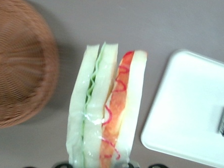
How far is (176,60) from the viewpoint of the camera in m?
0.453

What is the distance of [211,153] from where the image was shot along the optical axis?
1.675ft

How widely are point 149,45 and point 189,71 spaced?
0.118 metres

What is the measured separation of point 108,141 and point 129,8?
0.379m

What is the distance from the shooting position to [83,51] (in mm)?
452

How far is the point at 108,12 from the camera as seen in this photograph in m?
0.432

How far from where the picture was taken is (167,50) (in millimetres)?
450

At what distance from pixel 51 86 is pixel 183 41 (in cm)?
31.8

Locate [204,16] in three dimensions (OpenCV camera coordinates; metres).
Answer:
(0.217, -0.157, 0.430)

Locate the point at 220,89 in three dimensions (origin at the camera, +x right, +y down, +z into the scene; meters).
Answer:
(0.276, 0.013, 0.471)

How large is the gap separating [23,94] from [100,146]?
40.5 centimetres

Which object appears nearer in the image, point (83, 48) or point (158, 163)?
point (83, 48)

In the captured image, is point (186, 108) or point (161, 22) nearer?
point (161, 22)

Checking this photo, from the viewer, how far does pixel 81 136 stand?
115mm

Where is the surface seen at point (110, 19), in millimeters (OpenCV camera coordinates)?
(-3, -147, 435)

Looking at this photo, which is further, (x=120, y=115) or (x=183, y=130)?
(x=183, y=130)

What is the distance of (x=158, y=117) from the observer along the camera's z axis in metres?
0.486

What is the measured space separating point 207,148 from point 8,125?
0.494 metres

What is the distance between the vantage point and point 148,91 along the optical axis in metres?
0.474

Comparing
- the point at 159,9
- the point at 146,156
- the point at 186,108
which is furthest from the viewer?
the point at 146,156

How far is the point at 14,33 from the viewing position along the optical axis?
43.0 centimetres

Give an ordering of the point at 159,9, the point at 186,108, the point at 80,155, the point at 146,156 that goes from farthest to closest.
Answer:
the point at 146,156 → the point at 186,108 → the point at 159,9 → the point at 80,155

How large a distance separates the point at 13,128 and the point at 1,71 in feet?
0.483
